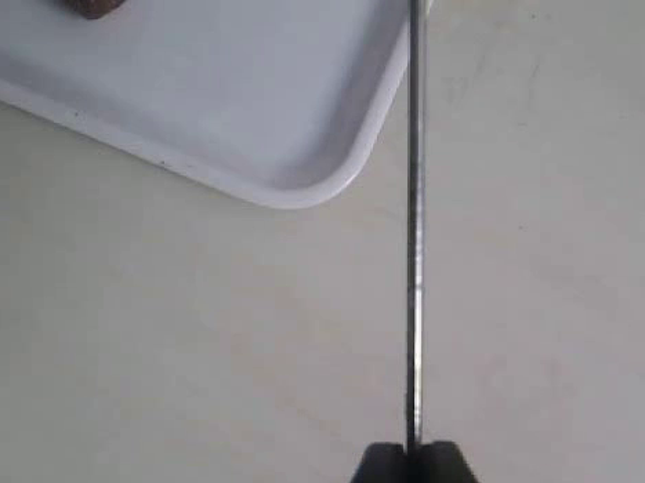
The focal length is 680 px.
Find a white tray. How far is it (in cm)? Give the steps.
Pixel: (258, 100)
Endpoints: (11, 104), (388, 104)
Size in the image = 388 − 11 = 377 px
Real size ≈ 12.7 cm
Distance from the camera = focal length × real size ÷ size in the image = 680 × 12.7 ÷ 377 = 22.9 cm
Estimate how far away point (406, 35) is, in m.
0.246
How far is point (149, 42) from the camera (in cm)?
24.2
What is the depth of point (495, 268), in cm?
25.1
